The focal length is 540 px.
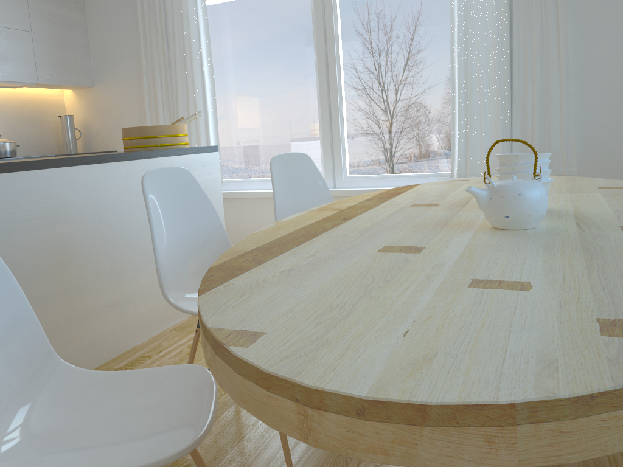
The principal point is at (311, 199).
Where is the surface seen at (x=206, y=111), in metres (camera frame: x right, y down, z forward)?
(-0.87, -0.73, 4.45)

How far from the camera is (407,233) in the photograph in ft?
4.23

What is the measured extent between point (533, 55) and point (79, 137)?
397 centimetres

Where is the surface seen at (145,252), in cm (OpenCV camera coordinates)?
(-84, 27, 273)

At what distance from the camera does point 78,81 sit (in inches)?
191

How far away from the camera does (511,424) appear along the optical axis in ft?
1.61

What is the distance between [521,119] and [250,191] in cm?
213

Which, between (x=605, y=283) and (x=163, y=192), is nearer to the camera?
(x=605, y=283)

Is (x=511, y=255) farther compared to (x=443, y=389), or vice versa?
(x=511, y=255)

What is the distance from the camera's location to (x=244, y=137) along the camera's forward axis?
454cm

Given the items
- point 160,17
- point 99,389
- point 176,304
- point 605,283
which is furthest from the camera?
point 160,17

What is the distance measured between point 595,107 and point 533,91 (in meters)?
0.39

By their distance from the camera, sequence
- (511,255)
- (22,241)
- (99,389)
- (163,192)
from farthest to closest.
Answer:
(22,241) > (163,192) > (99,389) > (511,255)

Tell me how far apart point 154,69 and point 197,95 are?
1.64 ft

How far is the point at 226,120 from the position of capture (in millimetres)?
4593

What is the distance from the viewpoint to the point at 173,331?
284cm

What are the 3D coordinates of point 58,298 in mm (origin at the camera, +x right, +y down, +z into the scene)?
(-1058, 415, 2247)

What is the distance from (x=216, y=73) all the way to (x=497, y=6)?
90.6 inches

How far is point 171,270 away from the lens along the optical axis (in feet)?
5.64

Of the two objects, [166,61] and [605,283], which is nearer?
[605,283]

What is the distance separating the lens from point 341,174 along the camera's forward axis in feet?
13.8

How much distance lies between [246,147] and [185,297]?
293cm

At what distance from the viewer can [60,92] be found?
16.9 feet
